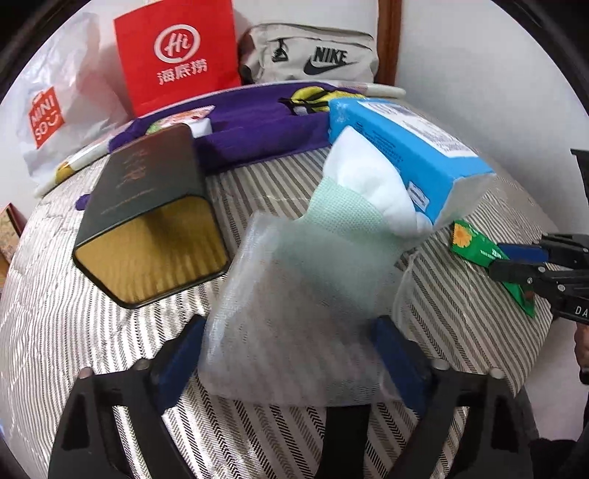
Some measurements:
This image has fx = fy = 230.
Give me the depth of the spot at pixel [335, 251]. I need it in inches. 4.6 inches
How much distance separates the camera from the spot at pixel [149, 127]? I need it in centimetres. 25.1 centimetres
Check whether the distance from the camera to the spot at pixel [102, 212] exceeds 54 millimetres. yes
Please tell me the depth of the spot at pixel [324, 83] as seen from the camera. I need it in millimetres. 334 millimetres
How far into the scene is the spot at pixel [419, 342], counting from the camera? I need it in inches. 4.2 inches
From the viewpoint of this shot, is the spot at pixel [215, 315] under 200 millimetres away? yes
